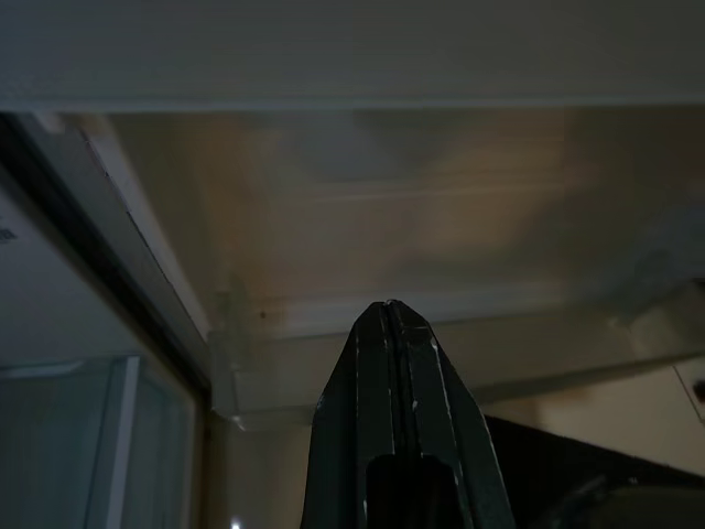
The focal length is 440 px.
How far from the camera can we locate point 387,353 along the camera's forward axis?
8.2 cm

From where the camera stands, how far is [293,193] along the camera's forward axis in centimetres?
30.7

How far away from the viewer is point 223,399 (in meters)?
0.332

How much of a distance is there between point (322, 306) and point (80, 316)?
0.195 metres

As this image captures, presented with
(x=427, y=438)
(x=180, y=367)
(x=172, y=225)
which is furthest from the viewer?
(x=180, y=367)

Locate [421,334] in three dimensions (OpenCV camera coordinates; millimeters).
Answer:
(13, 13, 84)

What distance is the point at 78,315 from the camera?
1.113ft

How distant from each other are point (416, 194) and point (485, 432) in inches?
11.02

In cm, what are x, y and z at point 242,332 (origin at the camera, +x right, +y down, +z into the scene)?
(-9.0, 5.6, 36.9)

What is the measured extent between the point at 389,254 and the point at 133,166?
0.704 feet

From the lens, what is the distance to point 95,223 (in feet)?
0.882

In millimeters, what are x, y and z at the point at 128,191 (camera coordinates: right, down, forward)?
(-110, -37, 217)

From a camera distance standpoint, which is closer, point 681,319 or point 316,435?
point 316,435

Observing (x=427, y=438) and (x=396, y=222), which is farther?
(x=396, y=222)

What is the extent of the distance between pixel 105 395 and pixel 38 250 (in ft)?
0.601

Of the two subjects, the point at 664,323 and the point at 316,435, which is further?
the point at 664,323

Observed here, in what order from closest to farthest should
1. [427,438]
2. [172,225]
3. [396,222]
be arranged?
[427,438] → [172,225] → [396,222]

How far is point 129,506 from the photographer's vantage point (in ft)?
1.280

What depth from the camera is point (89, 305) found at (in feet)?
1.086

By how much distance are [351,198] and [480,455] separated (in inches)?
10.60

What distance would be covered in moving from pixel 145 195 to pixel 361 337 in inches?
7.14

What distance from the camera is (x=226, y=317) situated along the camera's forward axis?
1.115 feet

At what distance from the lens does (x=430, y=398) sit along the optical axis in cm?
7.3
